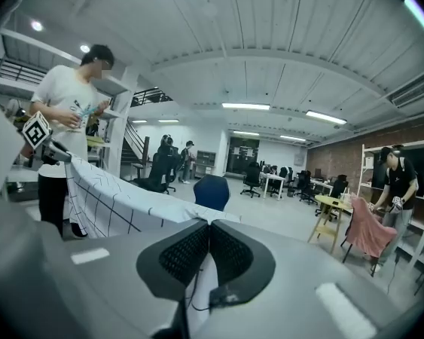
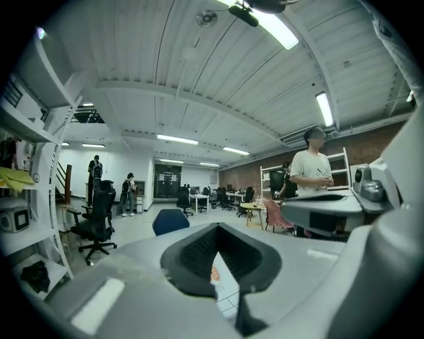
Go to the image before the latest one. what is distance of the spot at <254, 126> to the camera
15.2 feet.
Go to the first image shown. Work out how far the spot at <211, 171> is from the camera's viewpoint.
15.3 feet.
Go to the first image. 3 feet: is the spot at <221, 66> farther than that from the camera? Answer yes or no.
Yes.
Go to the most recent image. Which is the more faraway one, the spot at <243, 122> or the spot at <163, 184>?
The spot at <163, 184>.
